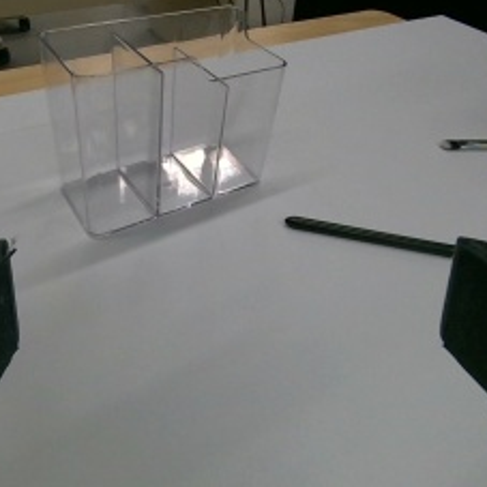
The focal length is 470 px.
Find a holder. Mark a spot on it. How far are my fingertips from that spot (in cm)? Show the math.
Where the fingertips would meet: pixel (220, 260), depth ≈ 11.4 cm
Holder: pixel (166, 82), depth ≈ 22.9 cm
Forward = object depth - fingertip depth = 22.9 - 11.4 = 11.5 cm
Right of the fingertips ≈ -1.7 cm
Down from the fingertips ≈ -8.0 cm
Straight-line distance = √(forward² + right² + down²) = √(11.5² + (-1.7)² + (-8.0)²) = 14.1 cm
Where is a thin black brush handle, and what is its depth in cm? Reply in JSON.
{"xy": [307, 224], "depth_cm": 28.9}
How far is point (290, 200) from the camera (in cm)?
31.2
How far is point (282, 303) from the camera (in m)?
0.247
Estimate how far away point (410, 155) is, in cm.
36.2
